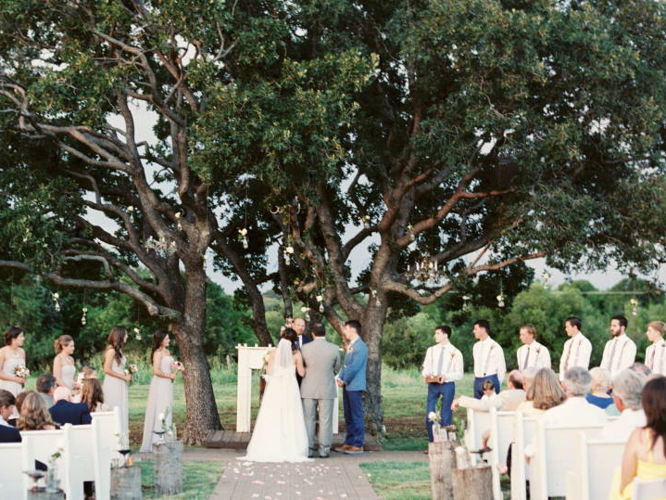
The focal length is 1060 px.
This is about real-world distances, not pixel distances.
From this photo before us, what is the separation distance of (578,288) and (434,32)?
2306 inches

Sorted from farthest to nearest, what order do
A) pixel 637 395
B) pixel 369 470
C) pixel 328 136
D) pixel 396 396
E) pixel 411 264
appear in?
pixel 396 396
pixel 411 264
pixel 328 136
pixel 369 470
pixel 637 395

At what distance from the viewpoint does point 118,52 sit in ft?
60.2

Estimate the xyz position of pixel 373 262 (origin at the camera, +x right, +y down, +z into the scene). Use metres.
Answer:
(0.82, 0.24, 21.39)

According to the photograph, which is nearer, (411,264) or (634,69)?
(634,69)

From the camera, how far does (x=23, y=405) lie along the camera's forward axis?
8.96 metres

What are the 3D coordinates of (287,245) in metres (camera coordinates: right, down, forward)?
(-0.87, -0.09, 20.29)

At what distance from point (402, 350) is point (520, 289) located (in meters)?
32.8

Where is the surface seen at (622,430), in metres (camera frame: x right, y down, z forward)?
(1.96, 1.23, 7.26)

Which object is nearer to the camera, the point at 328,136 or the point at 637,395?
the point at 637,395

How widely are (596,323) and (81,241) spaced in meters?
53.2

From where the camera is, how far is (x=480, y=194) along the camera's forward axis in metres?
19.9

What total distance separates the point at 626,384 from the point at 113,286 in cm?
1353

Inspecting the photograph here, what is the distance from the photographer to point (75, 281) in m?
18.7

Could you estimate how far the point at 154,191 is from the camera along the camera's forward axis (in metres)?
21.5

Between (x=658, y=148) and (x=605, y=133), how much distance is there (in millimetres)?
2096

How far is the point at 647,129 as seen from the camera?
18032 mm

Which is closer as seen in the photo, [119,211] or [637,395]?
[637,395]

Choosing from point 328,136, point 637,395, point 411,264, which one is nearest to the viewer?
point 637,395

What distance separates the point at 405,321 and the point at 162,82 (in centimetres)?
3813

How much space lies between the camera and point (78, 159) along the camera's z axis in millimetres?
20613

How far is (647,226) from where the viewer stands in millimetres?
17985

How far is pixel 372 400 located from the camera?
20.3 m
